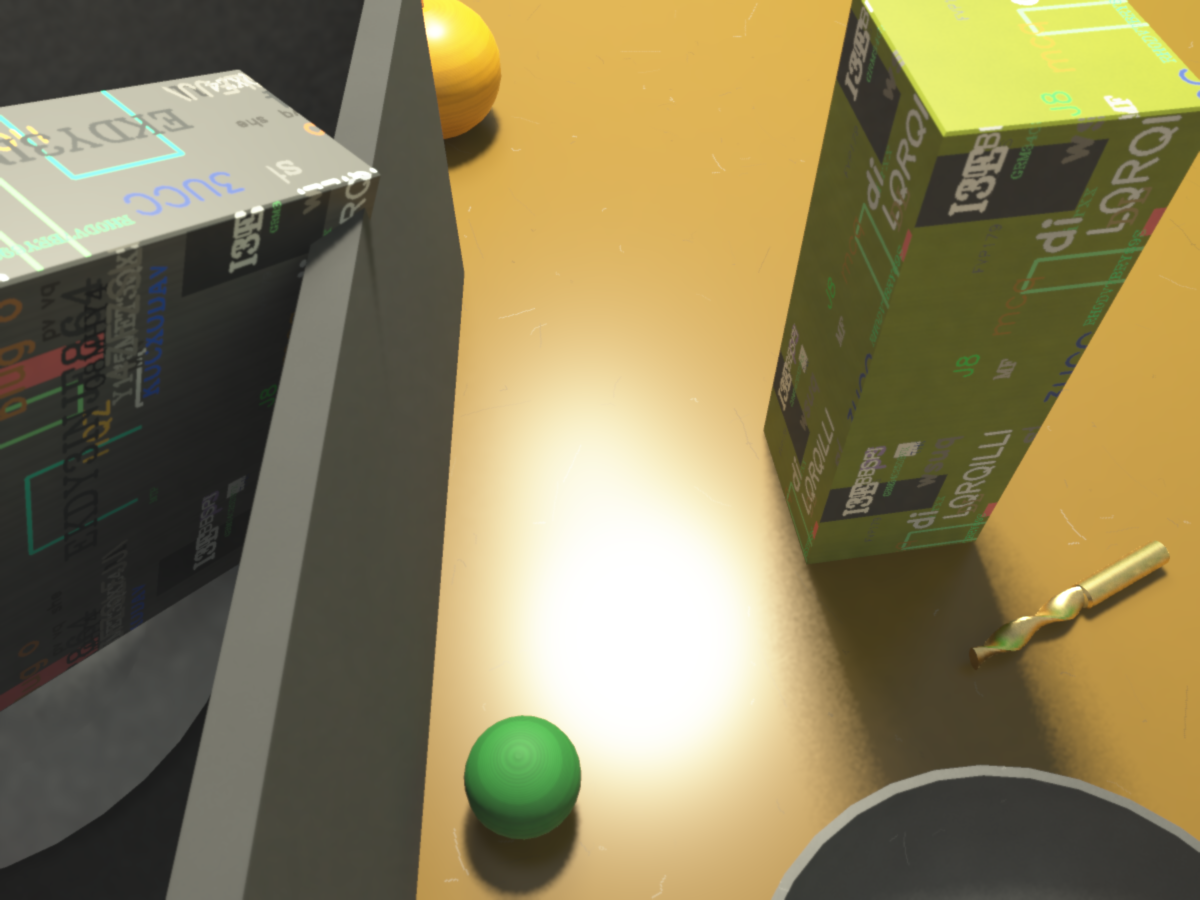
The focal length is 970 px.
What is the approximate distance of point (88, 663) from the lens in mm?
369

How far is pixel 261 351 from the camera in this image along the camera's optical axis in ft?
0.92

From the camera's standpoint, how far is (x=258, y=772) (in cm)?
18.0

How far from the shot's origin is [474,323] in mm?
485

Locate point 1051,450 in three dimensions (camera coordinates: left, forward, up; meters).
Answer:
(-0.203, 0.435, 0.000)

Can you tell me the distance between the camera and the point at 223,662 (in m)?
0.19

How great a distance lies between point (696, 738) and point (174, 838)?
18.6 centimetres

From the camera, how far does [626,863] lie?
33.1 centimetres

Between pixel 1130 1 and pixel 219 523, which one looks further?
pixel 1130 1

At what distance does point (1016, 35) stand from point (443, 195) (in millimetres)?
254

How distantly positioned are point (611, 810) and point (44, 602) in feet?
0.64

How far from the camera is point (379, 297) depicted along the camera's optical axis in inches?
11.56

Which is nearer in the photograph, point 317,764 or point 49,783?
point 317,764

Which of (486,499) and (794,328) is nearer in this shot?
(794,328)

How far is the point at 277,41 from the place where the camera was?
0.39 m

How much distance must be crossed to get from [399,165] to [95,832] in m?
0.25

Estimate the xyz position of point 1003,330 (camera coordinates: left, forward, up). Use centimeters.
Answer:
(-12.4, 29.8, 3.7)

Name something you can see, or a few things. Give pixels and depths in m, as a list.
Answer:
- ball (522, 777): 0.310 m
